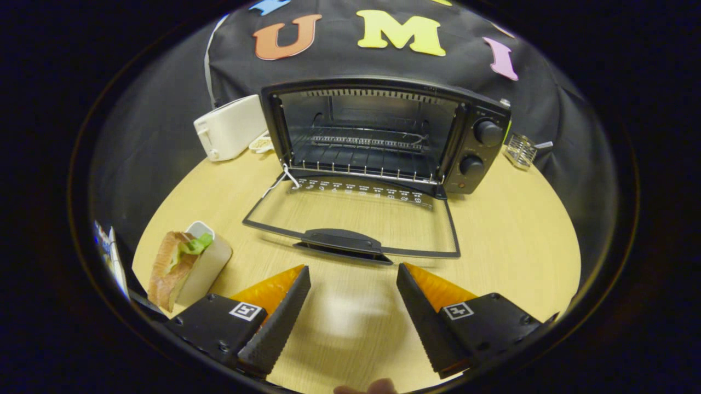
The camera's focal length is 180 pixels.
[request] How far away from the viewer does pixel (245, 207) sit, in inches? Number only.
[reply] 11.1
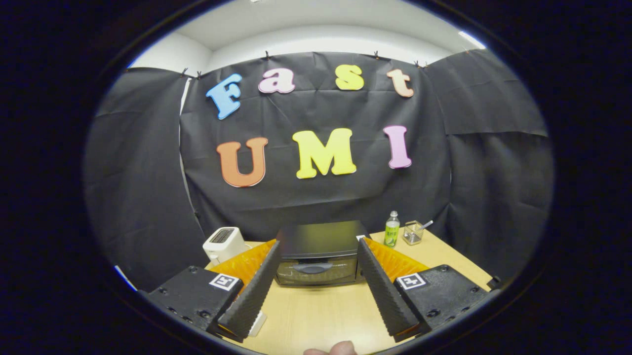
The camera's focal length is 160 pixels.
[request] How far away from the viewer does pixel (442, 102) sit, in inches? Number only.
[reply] 32.0
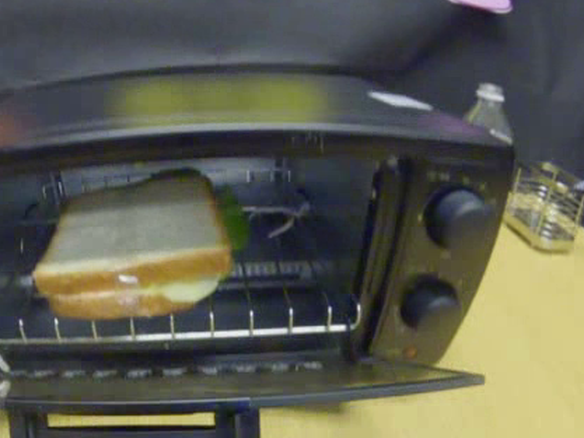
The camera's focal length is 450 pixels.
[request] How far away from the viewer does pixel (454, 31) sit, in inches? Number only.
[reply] 29.9
